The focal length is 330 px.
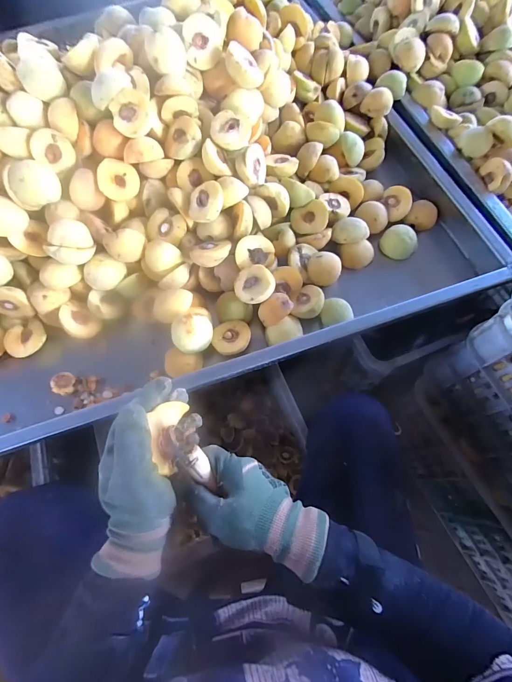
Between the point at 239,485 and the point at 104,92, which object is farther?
the point at 104,92

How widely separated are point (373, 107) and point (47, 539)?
0.889 metres

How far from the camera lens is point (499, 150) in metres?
0.599

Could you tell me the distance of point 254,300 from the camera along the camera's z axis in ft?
1.613

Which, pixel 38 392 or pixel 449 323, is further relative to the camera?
pixel 449 323

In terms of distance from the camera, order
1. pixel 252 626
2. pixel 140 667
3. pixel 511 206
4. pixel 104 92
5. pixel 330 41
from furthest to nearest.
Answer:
pixel 330 41, pixel 511 206, pixel 104 92, pixel 252 626, pixel 140 667

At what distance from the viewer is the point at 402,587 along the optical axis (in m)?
0.275

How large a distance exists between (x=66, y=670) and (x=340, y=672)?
202 mm

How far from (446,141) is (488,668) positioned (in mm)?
753

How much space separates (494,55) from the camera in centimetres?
67.1

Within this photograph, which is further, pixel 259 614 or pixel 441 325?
pixel 441 325

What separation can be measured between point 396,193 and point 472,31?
0.433 meters

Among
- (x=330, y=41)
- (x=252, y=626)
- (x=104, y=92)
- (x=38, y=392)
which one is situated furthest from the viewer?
(x=330, y=41)

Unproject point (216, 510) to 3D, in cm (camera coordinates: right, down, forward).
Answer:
(-3.5, 15.0, 29.1)

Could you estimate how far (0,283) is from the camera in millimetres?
501

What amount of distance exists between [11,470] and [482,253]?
0.968m

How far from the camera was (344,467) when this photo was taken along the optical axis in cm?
39.9

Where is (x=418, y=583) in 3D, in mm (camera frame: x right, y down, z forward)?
(138, 207, 281)

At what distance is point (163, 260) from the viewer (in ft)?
1.669

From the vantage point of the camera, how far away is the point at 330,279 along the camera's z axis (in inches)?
21.49

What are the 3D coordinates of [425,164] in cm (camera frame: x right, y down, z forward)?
(30.9, -32.3, 60.3)

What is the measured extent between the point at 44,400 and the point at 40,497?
13.9 centimetres

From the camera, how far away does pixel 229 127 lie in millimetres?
508
